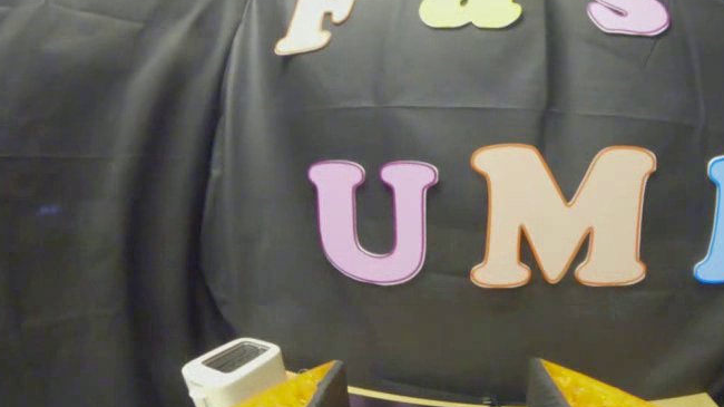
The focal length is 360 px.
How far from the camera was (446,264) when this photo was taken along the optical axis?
0.729 metres

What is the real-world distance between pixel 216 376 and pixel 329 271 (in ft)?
1.279

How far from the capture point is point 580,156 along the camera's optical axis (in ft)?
1.974

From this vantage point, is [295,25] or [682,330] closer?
[682,330]

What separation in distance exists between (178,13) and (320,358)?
1264 mm

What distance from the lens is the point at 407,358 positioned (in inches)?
30.67

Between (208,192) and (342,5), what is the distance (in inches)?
27.97

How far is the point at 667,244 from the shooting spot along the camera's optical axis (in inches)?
21.07

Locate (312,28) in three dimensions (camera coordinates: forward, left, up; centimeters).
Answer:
(91.1, 16.6, 55.5)

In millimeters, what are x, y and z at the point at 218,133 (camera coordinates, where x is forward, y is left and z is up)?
(1043, 446, 244)

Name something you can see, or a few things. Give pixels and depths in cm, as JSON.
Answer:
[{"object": "white toaster", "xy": [233, 369], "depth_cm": 63.4}]

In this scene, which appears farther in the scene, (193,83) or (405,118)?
(193,83)

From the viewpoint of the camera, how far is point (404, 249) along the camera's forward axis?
2.519ft

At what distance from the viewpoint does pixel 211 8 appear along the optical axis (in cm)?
99.5

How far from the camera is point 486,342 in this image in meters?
0.699

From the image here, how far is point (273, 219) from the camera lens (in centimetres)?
92.7

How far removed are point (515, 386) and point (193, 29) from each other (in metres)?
1.457

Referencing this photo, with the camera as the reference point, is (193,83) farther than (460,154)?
Yes
